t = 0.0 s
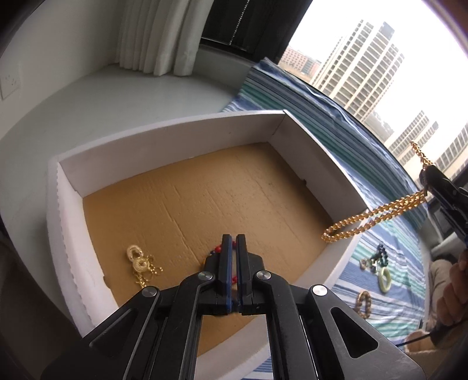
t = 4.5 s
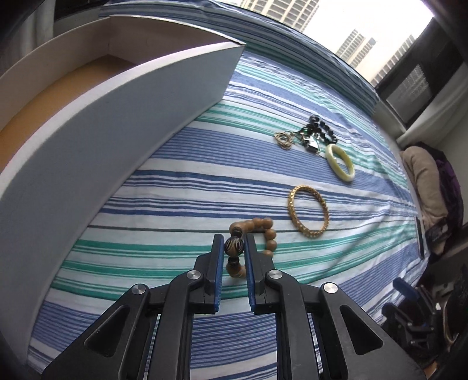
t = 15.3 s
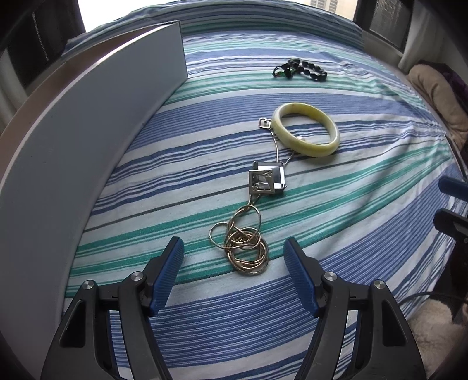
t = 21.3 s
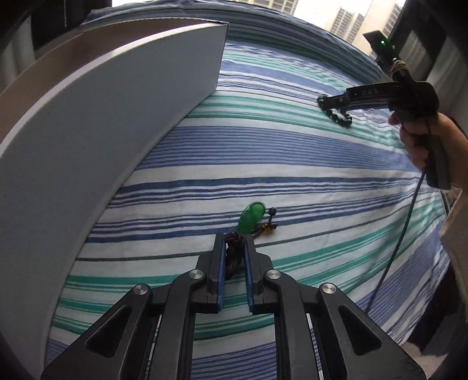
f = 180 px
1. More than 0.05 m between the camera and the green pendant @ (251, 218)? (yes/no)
Yes.
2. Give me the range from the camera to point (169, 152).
Roughly 0.155 m.
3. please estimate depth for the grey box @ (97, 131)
Its depth is about 0.080 m.
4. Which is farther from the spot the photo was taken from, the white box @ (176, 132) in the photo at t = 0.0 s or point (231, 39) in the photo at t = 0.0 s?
Point (231, 39) in the photo at t = 0.0 s sits farther back.
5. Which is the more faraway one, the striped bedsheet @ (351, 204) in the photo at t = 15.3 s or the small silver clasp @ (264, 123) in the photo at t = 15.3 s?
I'd go with the small silver clasp.
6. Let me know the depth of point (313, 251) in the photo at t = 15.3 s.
It's about 0.123 m away.
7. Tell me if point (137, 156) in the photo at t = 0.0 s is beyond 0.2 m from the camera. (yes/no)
Yes.
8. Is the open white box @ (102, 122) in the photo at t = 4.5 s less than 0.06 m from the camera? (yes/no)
No.
